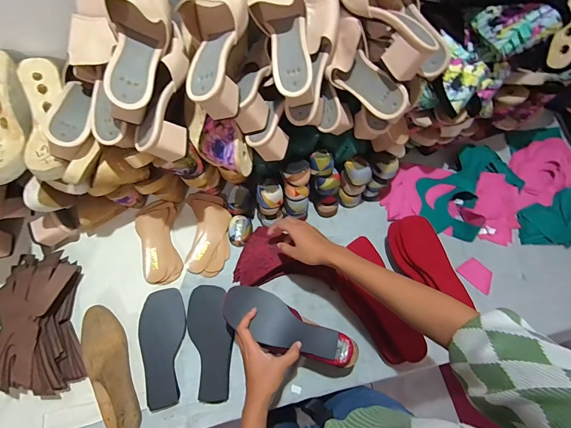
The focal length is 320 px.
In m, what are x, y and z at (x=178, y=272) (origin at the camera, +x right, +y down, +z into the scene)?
(-0.223, 0.124, 0.661)

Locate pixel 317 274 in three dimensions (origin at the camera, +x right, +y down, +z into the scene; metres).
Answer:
(0.067, 0.128, 0.653)

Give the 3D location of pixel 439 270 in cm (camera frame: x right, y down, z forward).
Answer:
(30.2, 11.2, 60.9)

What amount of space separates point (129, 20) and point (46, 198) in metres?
0.330

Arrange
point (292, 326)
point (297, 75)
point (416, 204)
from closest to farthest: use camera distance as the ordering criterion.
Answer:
point (297, 75)
point (292, 326)
point (416, 204)

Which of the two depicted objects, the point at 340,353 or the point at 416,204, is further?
the point at 416,204

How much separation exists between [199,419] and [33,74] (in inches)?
26.66

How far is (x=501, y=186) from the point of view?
71.7 cm

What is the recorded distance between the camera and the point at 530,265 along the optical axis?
0.679 meters

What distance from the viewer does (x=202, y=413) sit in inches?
22.56

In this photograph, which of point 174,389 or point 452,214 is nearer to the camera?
point 174,389

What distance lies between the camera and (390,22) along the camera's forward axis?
472 mm

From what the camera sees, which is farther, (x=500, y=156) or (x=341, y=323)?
(x=500, y=156)

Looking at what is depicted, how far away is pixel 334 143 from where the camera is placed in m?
0.651

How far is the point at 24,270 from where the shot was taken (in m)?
0.613

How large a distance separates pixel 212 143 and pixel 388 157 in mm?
354

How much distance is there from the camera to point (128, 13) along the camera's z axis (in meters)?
0.482

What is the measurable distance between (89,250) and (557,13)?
92.1 centimetres

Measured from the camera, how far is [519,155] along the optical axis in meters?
0.786

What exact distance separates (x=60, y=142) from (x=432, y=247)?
66.3 centimetres

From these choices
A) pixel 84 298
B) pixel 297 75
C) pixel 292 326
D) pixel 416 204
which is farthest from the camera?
pixel 416 204

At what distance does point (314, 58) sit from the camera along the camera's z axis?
0.543 m

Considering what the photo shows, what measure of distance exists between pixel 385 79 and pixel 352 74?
6.2cm
